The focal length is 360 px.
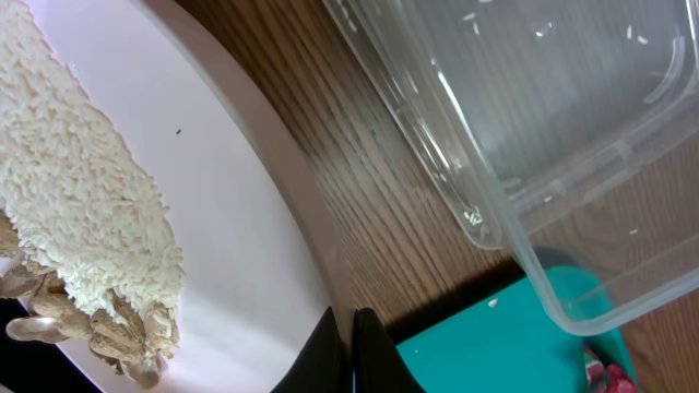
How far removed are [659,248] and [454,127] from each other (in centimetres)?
20.2

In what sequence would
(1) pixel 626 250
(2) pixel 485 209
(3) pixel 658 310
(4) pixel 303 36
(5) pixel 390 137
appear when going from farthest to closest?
1. (3) pixel 658 310
2. (1) pixel 626 250
3. (2) pixel 485 209
4. (5) pixel 390 137
5. (4) pixel 303 36

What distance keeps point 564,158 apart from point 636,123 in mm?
51

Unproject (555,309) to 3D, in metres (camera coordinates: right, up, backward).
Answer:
(0.082, -0.045, -0.141)

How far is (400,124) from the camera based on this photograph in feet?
0.69

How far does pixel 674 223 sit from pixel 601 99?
0.13 m

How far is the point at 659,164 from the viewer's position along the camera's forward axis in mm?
245

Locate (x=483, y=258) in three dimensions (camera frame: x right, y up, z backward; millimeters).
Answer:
(95, -43, -254)

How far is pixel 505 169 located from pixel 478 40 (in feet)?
0.27

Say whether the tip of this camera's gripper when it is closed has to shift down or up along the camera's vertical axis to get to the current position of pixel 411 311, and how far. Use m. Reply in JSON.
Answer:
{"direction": "down", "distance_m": 0.051}

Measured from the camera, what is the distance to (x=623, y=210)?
25.4cm

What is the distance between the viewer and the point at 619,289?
0.28 meters

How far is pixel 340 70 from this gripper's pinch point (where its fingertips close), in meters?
0.15

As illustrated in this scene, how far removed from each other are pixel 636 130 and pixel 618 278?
0.12 metres

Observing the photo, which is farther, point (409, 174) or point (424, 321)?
point (424, 321)

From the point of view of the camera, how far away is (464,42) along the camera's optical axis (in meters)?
0.20

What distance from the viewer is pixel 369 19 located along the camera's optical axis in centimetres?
18.7

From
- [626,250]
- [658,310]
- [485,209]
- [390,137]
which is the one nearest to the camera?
[390,137]

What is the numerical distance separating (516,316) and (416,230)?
11.4 centimetres

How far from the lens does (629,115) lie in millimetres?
225

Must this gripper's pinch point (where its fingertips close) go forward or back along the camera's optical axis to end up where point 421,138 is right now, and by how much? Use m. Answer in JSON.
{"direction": "forward", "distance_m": 0.119}

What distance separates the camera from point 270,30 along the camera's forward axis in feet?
0.61

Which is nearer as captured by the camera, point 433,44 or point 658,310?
point 433,44

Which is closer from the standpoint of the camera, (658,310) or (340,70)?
(340,70)

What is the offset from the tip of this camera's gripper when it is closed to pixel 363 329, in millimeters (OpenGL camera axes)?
(4, 5, 18)

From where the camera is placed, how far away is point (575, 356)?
29.7 cm

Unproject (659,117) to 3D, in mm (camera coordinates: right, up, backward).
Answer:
(200, 52, -228)
